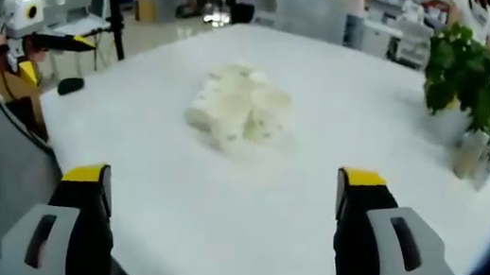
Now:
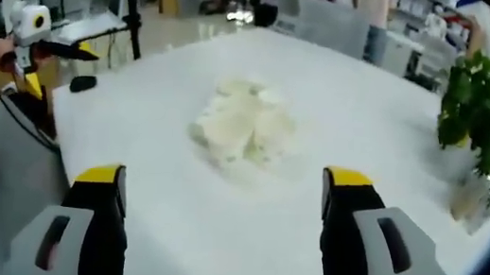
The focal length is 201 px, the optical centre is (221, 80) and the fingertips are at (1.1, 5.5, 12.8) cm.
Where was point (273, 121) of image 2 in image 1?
[269, 97]
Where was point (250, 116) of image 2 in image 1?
[246, 94]
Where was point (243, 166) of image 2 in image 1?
[243, 144]
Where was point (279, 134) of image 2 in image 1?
[277, 110]
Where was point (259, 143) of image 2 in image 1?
[259, 117]
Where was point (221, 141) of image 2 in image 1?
[221, 119]
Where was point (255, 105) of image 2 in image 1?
[249, 84]
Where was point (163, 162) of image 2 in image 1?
[162, 149]
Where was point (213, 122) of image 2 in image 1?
[211, 102]
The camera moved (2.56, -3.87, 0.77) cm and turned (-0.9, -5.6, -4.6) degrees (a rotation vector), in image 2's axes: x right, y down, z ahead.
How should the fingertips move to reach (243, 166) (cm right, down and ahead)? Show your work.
Match in image 1: (243, 144)
Lens distortion: too large to triangulate
Depth ≈ 33.5 cm
Right of the camera ≈ 4.0 cm
Down from the camera ≈ 15.4 cm
From the fingertips = (right, down, depth) - fingertips = (4.0, 15.4, 33.5) - (1.1, 5.5, 12.8) = (2.9, 9.9, 20.7) cm
Between the fingers? no
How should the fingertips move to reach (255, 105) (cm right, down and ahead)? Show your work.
Match in image 1: (249, 84)
Lens distortion: small
With the camera's turn undone = (249, 84) rotated by (0.9, 5.6, 4.6) degrees = (269, 84)
Shift in y = 84 - 105 = -21 px
Pixels from centre = 84 - 80 = 4 px
Depth = (focal length × move down - pixels from centre × move ahead) / shift = (201 × (-3.87) - 4 × 0.77) / (-21) = (-777.87 - 3.08) / (-21) = -780.95 / (-21) = 37.2 cm
Right of the camera ≈ 6.5 cm
Down from the camera ≈ 4.7 cm
From the fingertips = (right, down, depth) - fingertips = (6.5, 4.7, 37.2) - (1.1, 5.5, 12.8) = (5.4, -0.8, 24.4) cm
Between the fingers? no
